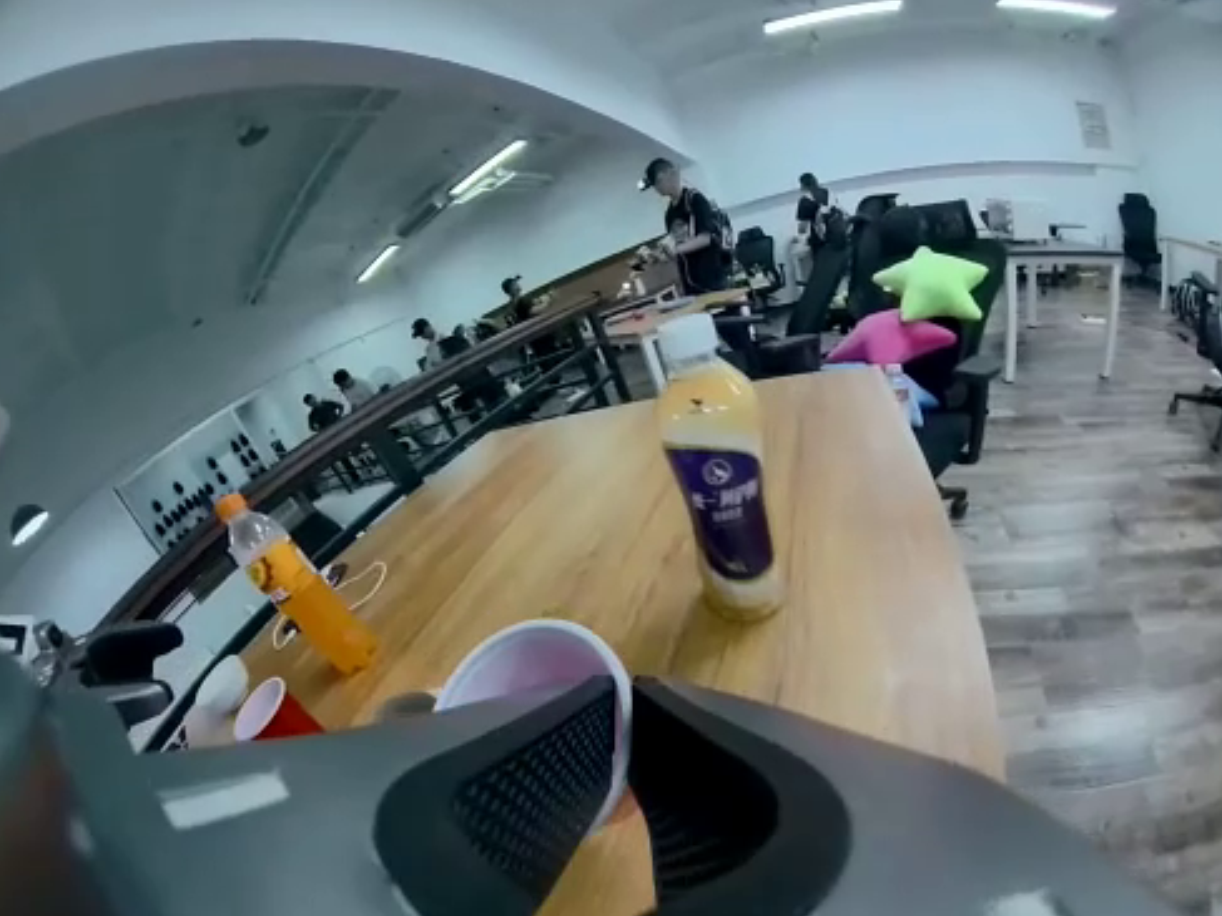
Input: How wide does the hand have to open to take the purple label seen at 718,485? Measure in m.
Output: roughly 0.047m
